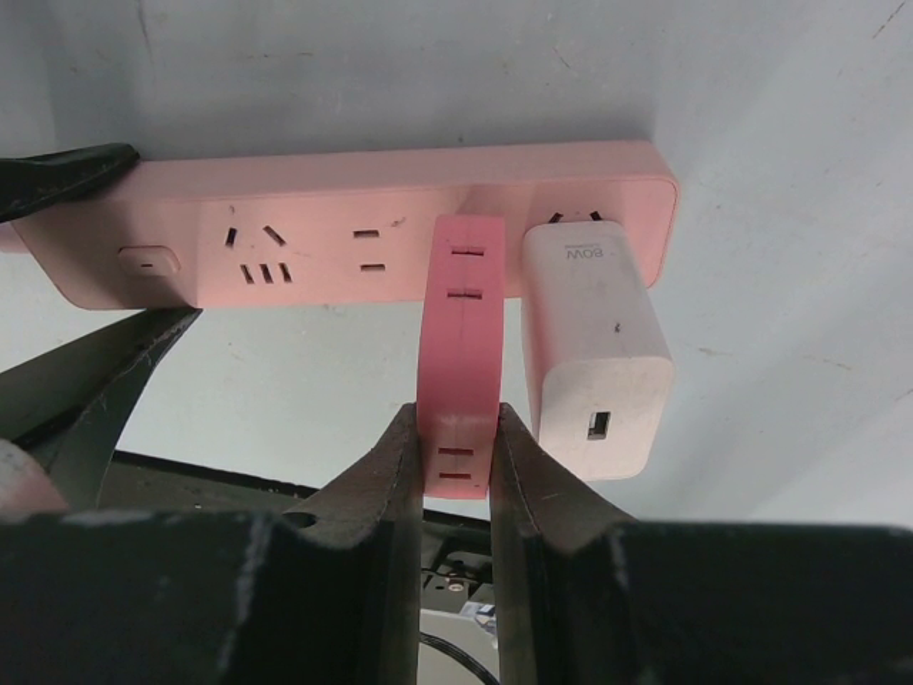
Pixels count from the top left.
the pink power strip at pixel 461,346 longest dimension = 69 millimeters
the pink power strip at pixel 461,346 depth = 118 millimeters
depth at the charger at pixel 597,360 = 134 millimeters
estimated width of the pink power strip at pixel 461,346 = 17 millimeters
